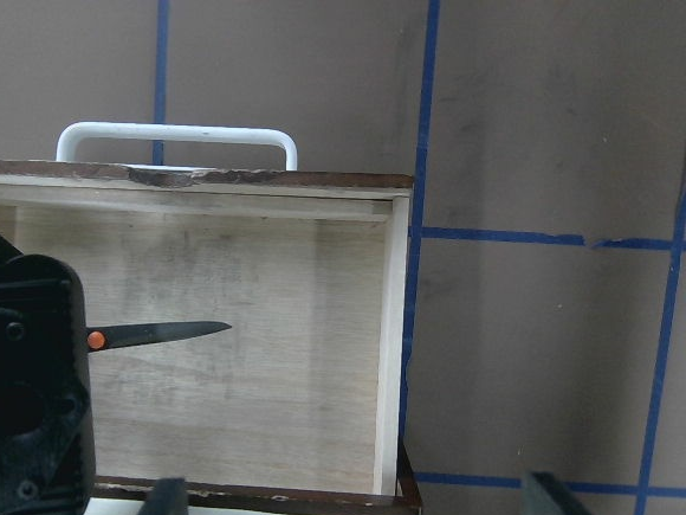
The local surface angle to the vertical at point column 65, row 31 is 90°.
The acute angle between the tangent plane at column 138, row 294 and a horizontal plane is 5°.
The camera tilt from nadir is 4°.
